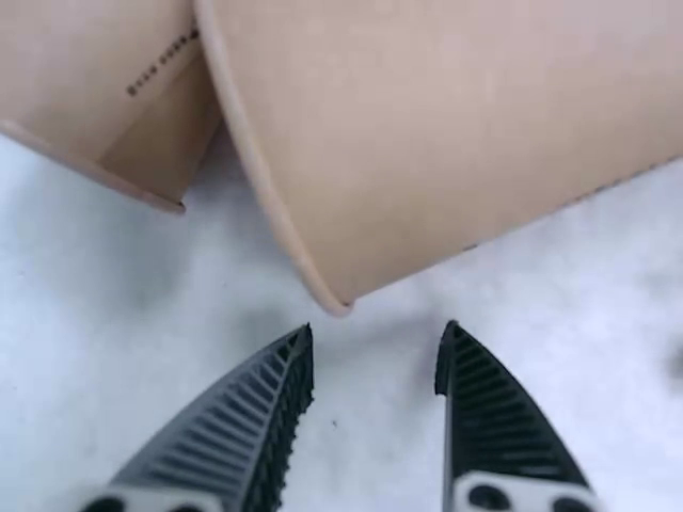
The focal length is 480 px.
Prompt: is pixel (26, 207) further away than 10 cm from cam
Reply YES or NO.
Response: YES

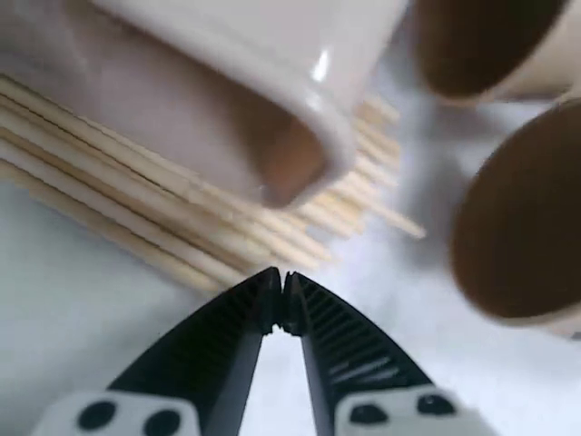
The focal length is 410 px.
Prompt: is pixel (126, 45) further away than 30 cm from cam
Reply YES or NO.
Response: NO

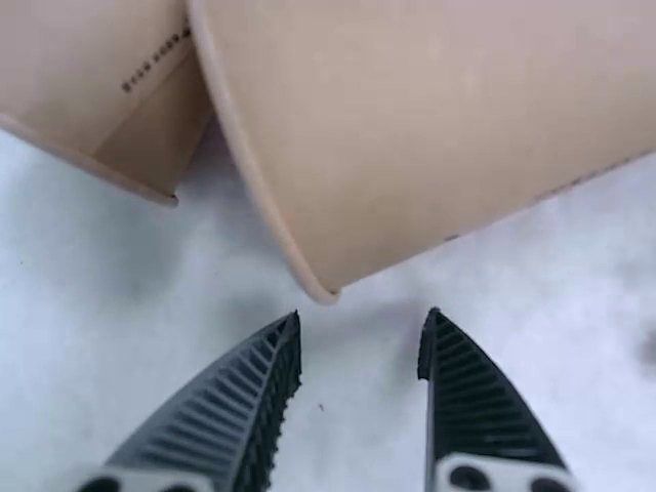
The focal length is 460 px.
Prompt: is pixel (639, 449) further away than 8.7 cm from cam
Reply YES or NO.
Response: YES

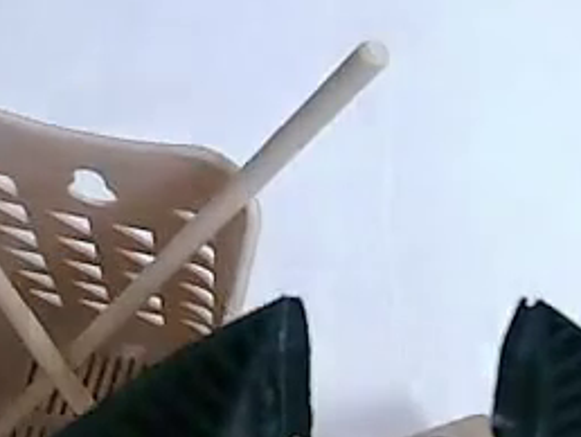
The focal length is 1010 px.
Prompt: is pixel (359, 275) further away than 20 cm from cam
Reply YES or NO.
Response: YES

